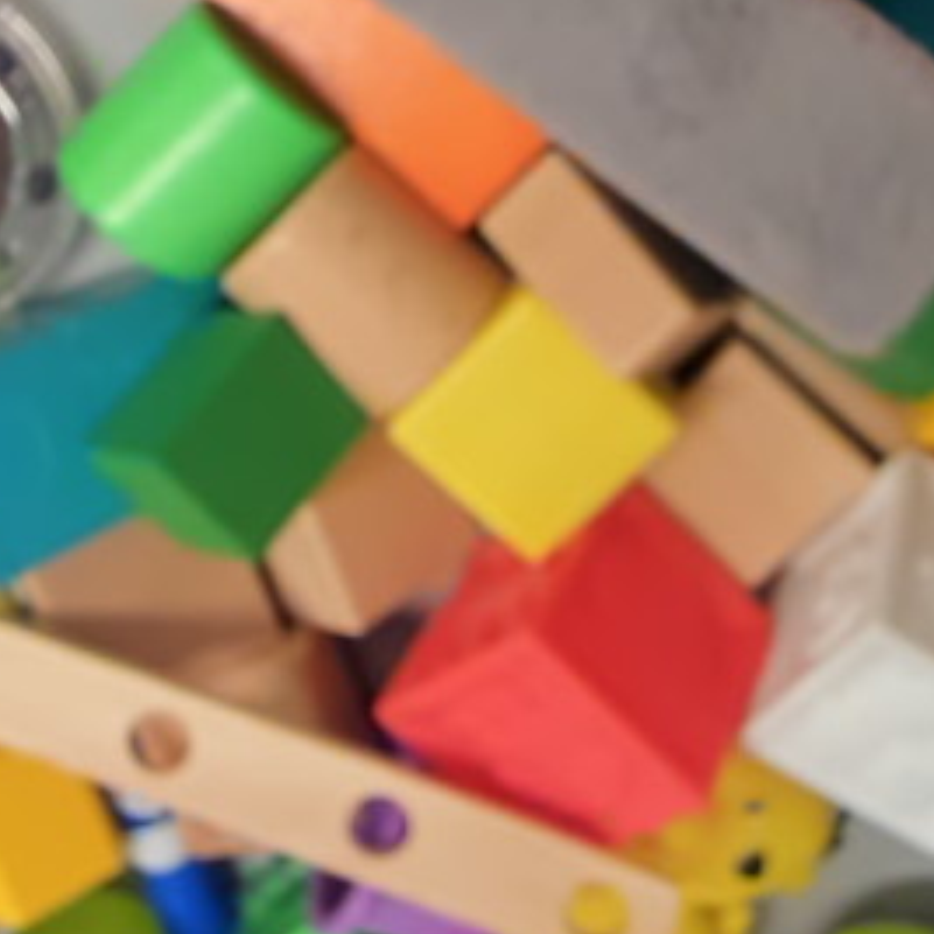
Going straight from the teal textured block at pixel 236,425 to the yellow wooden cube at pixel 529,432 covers 0.06 m.
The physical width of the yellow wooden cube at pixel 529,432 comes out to 0.04 m.
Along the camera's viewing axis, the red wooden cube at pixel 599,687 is 0.36 m out.
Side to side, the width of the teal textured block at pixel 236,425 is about 0.05 m.
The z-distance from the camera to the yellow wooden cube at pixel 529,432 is 0.37 m.
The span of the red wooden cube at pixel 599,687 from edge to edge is 0.07 m.
